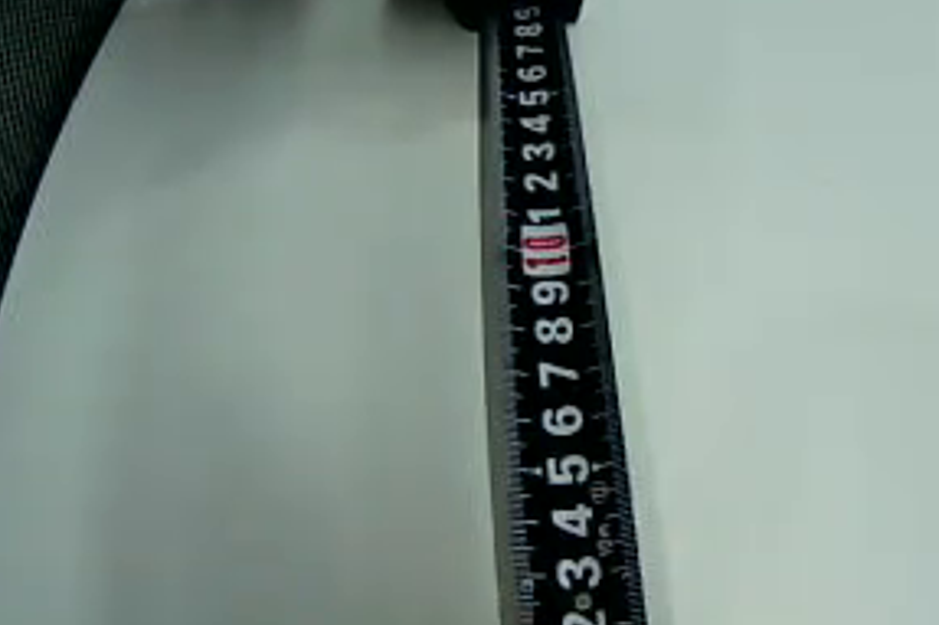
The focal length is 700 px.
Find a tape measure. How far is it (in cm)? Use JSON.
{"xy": [570, 554], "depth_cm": 12.2}
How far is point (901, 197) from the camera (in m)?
0.17
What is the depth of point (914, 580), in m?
0.13
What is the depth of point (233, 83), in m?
0.20
